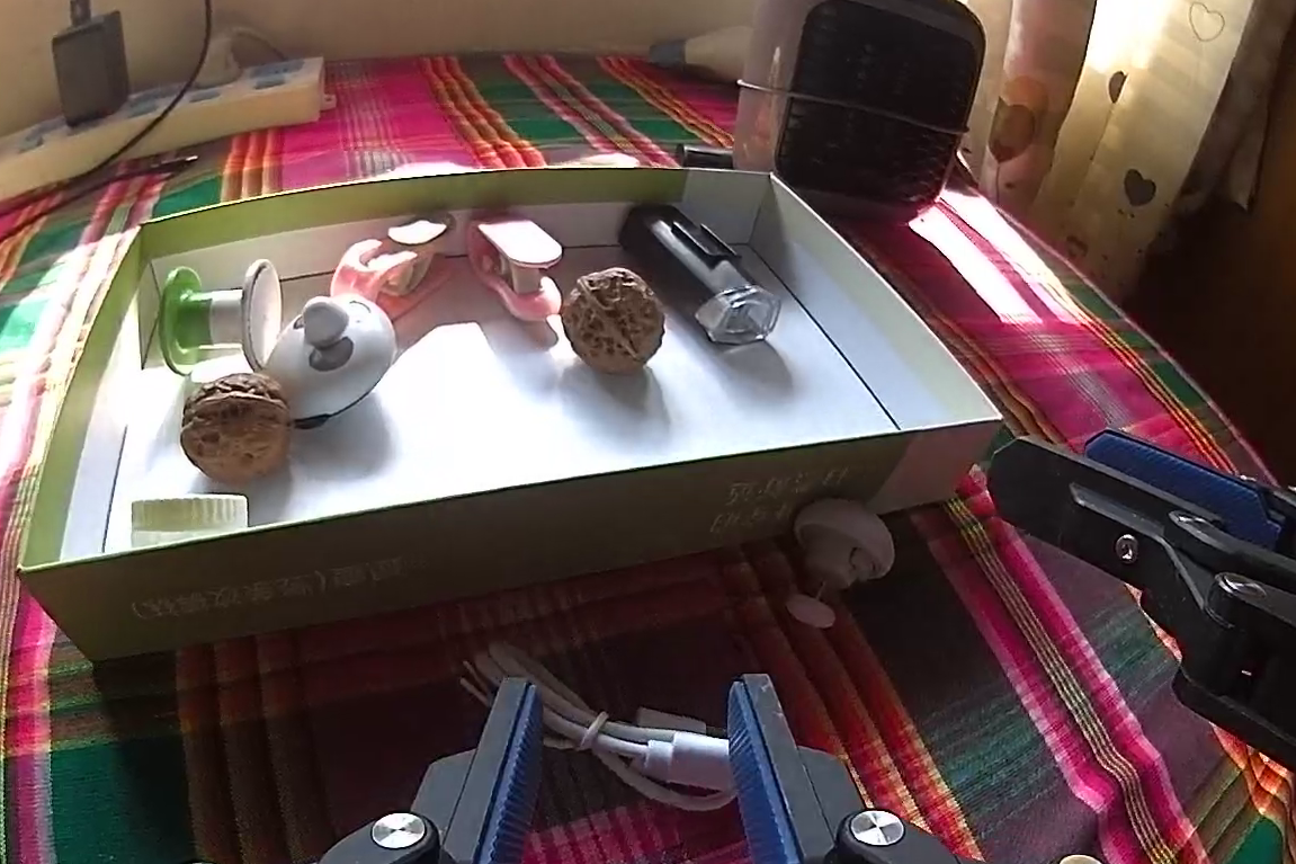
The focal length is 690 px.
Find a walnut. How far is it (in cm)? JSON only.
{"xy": [611, 315], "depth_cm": 19.0}
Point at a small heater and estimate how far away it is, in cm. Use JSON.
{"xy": [861, 62], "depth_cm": 24.9}
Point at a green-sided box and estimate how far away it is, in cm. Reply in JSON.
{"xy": [493, 463], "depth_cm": 17.7}
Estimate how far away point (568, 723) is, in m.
0.14
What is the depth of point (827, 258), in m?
0.23
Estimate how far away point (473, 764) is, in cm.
9.2
